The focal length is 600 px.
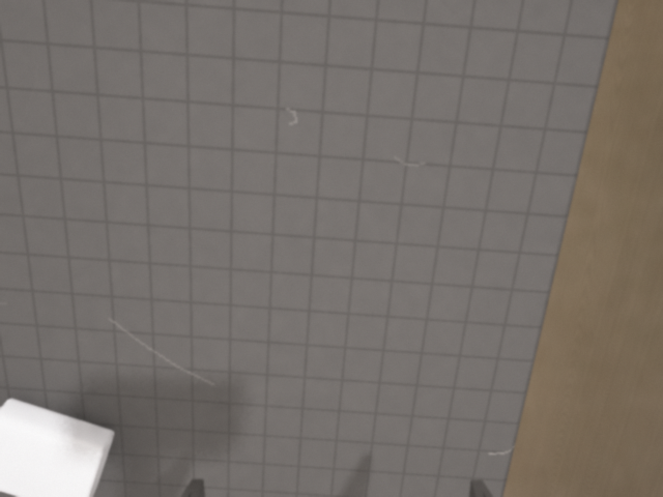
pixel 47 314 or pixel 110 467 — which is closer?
pixel 47 314

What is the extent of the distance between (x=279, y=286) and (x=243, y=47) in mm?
82

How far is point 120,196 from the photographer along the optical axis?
0.203 metres

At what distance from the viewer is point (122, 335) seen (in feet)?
0.731

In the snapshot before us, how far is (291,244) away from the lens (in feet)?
0.684

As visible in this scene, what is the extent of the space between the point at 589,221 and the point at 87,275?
44.3cm

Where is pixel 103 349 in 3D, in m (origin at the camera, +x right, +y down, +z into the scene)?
(-0.086, 0.038, 0.225)

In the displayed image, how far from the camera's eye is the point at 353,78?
18.7cm

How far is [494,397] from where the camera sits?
0.757 ft

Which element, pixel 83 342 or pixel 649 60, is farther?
pixel 649 60

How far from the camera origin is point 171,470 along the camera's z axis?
0.808 feet

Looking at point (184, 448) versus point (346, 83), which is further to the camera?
point (184, 448)

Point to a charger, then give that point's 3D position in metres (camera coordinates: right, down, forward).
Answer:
(49, 452), at (-0.105, 0.076, 0.223)

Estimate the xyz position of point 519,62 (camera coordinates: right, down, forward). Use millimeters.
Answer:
(58, -57, 185)

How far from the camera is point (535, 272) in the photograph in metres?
0.211

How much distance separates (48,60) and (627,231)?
0.419 metres

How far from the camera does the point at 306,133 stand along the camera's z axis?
0.636ft

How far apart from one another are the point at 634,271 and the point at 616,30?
0.208 meters
